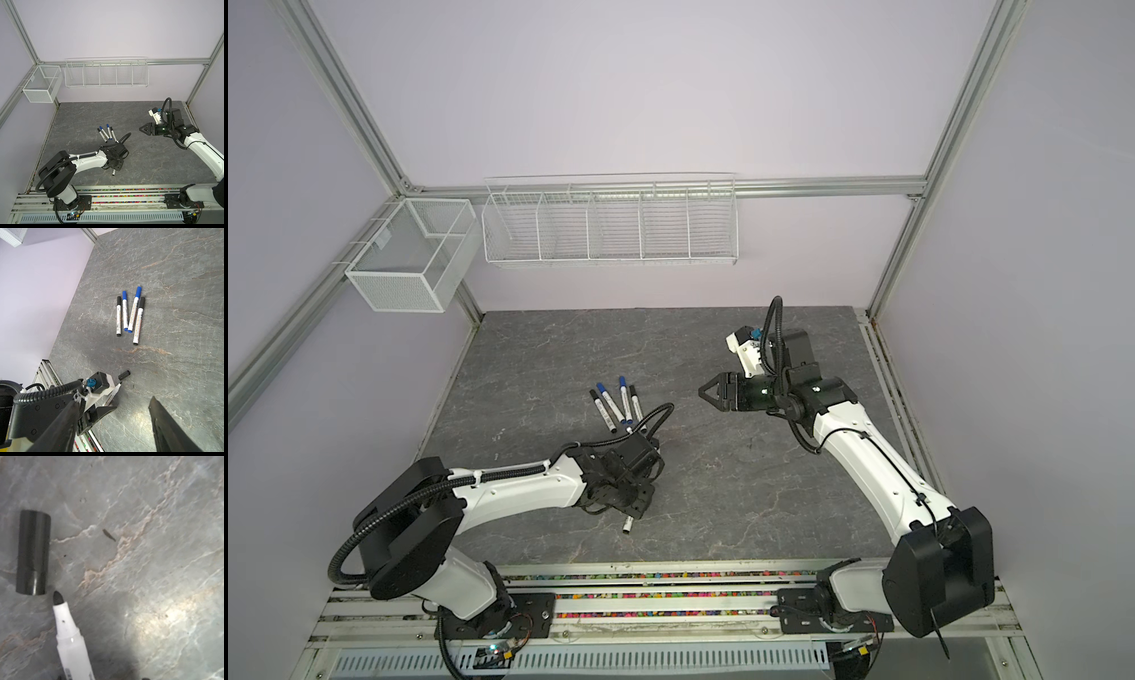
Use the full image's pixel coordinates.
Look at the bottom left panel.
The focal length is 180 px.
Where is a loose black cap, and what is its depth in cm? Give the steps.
Location: (34, 552)
Opposite edges: (18, 552), (49, 553)
Span in the image = √((49 - 18)² + (553 - 552)²) = 31 px
True span ≈ 1.3 cm
Depth = focal length × true span / span in the image = 180 × 1.3 / 31 = 7.5 cm
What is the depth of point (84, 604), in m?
0.095
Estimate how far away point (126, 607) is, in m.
0.096
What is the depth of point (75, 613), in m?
0.095
